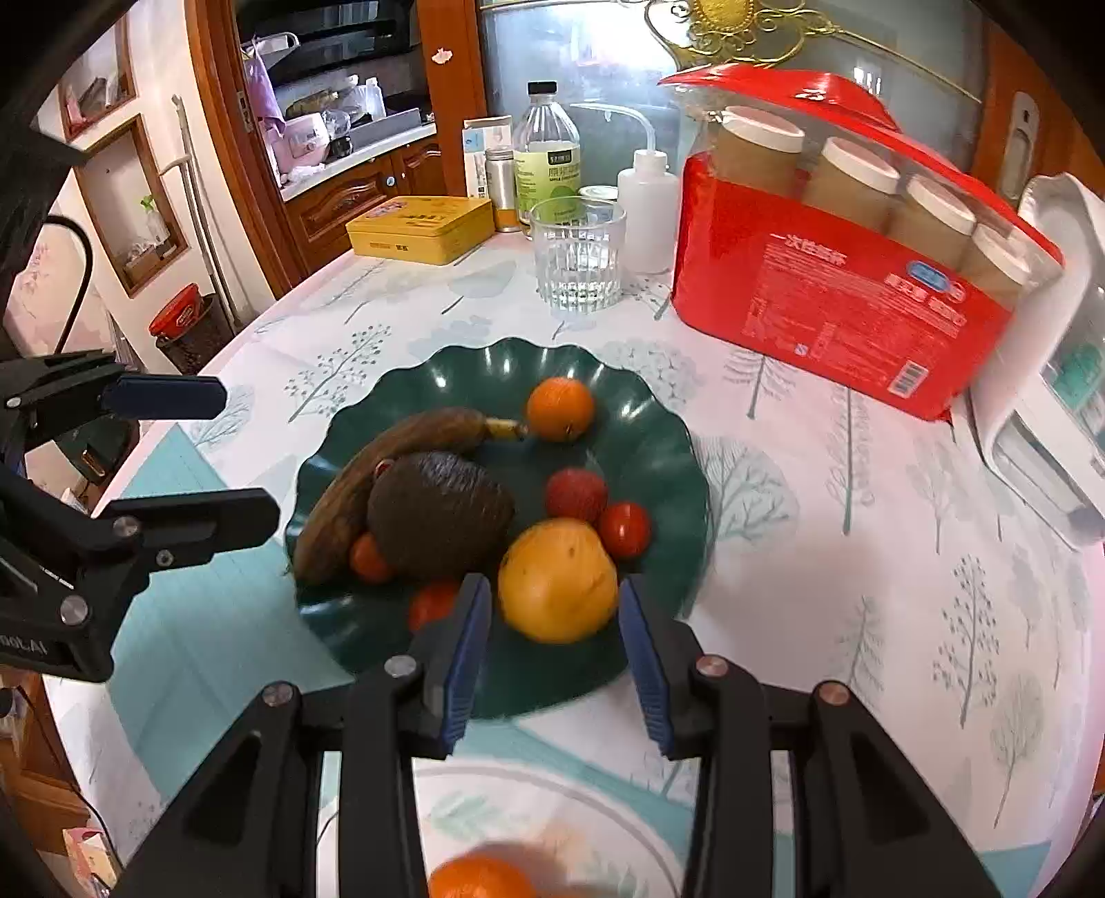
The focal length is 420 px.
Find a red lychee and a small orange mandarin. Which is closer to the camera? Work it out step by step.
Red lychee: pixel (577, 494), depth ≈ 20.8 cm
Small orange mandarin: pixel (560, 408), depth ≈ 24.0 cm
Comparison: 20.8 < 24.0
Closer: red lychee
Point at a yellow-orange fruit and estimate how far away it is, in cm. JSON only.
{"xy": [558, 581], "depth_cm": 16.7}
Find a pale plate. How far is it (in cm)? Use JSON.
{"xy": [622, 829], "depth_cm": 14.5}
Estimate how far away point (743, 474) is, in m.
0.253
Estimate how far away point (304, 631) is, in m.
0.205
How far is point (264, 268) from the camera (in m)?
0.907
